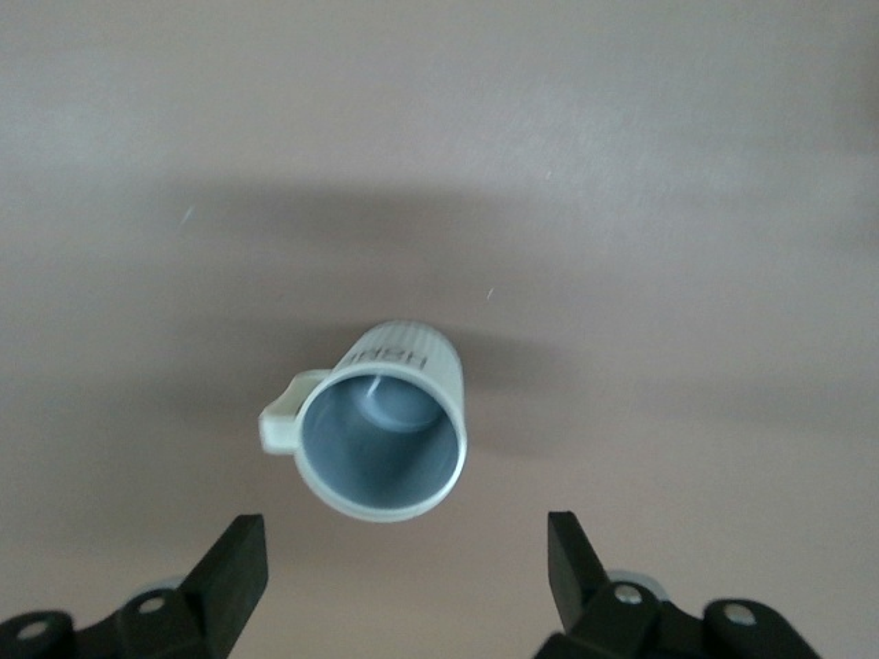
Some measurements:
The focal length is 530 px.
sideways move needed to align with the cup (centimetres)? Return JSON. Count right as positive.
Answer:
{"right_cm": -3.0}
Forward distance along the gripper's pointing direction, fingertips to the cup (centimetres)? Return JSON.
Answer:
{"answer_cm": 16.7}
